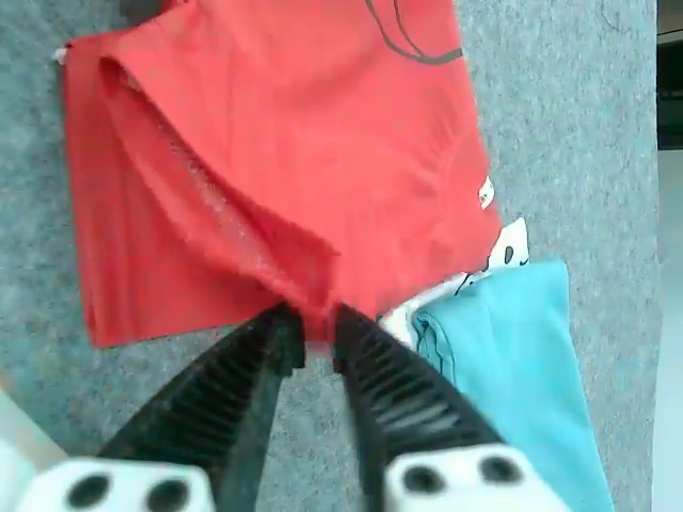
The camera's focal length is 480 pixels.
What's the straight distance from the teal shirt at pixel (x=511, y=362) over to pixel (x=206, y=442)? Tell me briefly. Going straight from the teal shirt at pixel (x=511, y=362) to pixel (x=206, y=442) covers 23.0 cm.
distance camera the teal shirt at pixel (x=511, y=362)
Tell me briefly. From the lens, the teal shirt at pixel (x=511, y=362) is about 27.7 cm away.
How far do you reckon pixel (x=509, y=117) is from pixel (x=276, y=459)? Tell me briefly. The 3D distance between pixel (x=509, y=117) and pixel (x=276, y=459) comes to 23.9 cm.
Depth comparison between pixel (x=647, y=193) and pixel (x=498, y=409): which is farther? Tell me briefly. From the camera's viewpoint, the farther of pixel (x=647, y=193) and pixel (x=498, y=409) is pixel (x=647, y=193).
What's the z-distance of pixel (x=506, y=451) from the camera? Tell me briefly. From where the picture was taken, pixel (x=506, y=451) is about 7.9 cm away.
